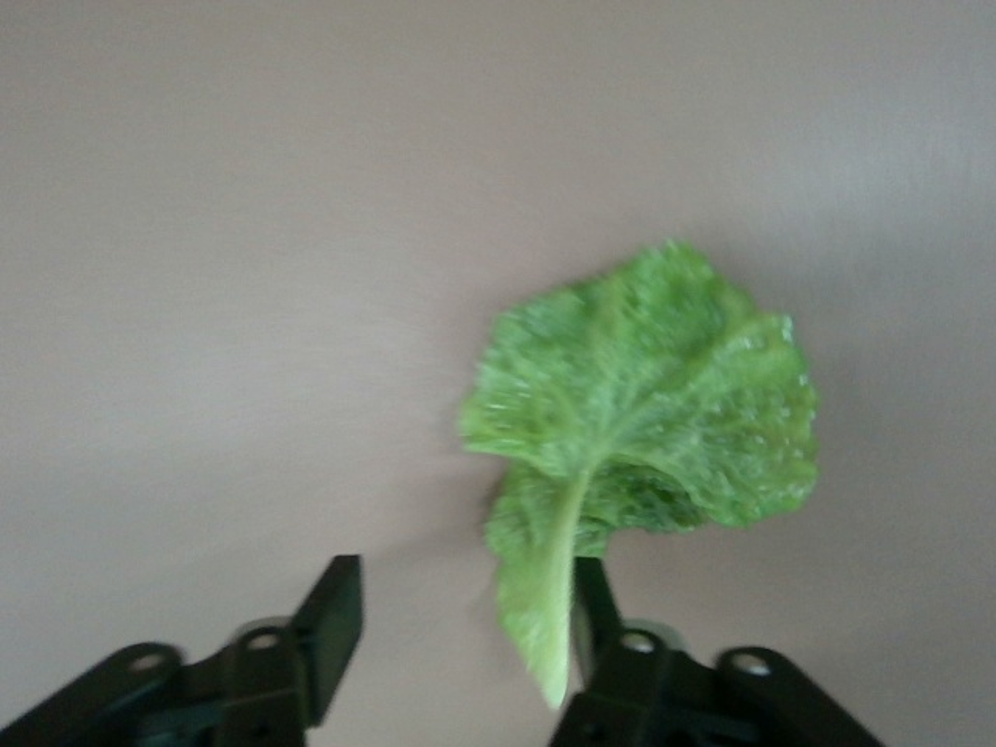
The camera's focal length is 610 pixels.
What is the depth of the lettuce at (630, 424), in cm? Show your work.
True span: about 13.8 cm
Edge pixels: (488, 543), (767, 312)
Span in the image = sqrt((767 - 488)^2 + (543 - 312)^2) = 362 px
Depth = focal length * true span / span in the image = 610 * 13.8 / 362 = 23.3 cm
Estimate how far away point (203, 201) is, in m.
0.239
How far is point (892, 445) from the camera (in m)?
0.240
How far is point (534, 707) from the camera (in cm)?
25.1
